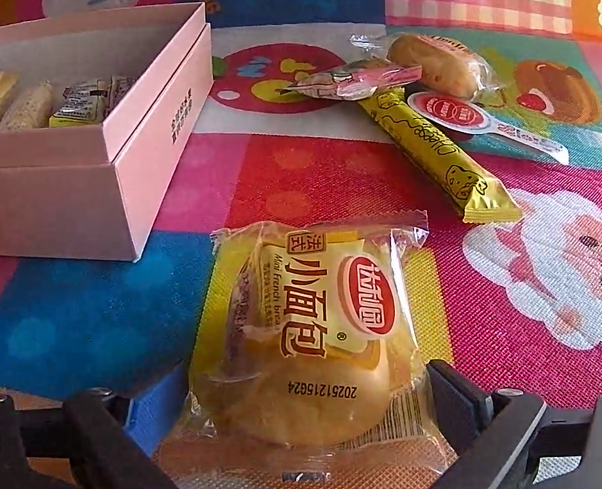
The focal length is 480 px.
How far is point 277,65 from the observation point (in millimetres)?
385

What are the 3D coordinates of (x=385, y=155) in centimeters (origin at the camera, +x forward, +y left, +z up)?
(28.3, -5.1, 5.4)

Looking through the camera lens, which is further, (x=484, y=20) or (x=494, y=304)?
(x=484, y=20)

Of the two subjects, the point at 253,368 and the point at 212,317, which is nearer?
the point at 253,368

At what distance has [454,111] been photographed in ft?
0.98

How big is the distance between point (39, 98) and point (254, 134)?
0.532 feet

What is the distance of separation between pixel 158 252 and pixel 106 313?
1.60 inches

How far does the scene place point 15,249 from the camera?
20.4 centimetres

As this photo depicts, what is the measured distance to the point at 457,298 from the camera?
0.20 meters

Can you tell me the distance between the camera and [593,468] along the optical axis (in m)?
0.06

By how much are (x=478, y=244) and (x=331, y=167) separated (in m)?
0.10

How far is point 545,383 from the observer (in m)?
0.17

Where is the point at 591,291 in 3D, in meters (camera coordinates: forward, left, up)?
(0.202, -0.141, -0.022)

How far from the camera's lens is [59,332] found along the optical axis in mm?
178

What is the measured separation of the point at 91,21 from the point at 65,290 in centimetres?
22.9

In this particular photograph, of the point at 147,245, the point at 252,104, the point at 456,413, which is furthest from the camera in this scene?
the point at 252,104

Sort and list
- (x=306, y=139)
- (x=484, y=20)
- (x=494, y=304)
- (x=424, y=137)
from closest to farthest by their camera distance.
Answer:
(x=494, y=304) → (x=424, y=137) → (x=306, y=139) → (x=484, y=20)

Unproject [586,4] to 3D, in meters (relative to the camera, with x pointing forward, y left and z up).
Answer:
(0.389, -0.296, 0.253)

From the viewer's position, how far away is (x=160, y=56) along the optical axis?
22.5cm

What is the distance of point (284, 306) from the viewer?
123mm

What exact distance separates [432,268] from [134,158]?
141 millimetres

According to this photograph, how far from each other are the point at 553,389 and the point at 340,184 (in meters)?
0.15

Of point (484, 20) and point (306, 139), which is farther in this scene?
point (484, 20)
